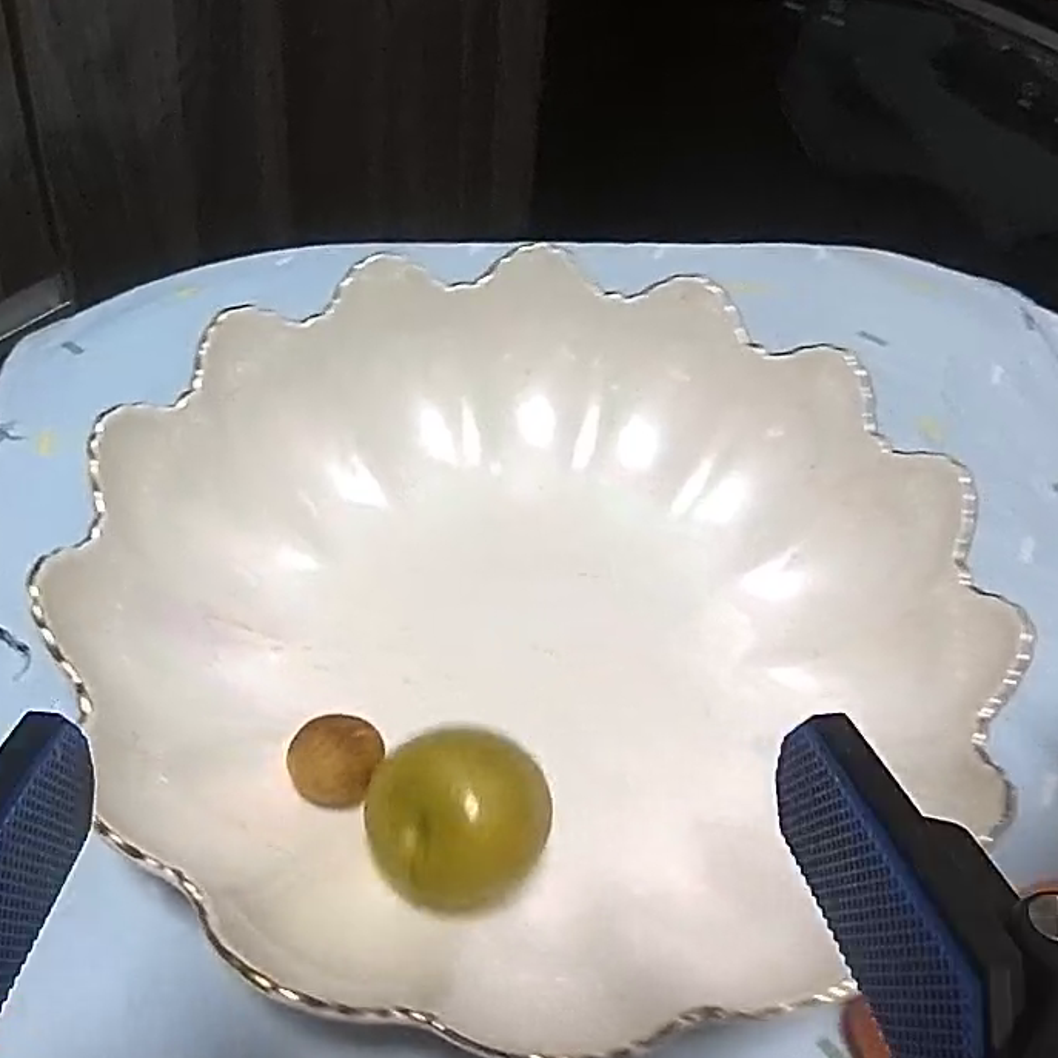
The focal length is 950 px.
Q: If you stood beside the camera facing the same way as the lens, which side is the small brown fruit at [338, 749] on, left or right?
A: Left.
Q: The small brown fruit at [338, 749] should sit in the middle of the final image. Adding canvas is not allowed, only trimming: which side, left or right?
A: Right.
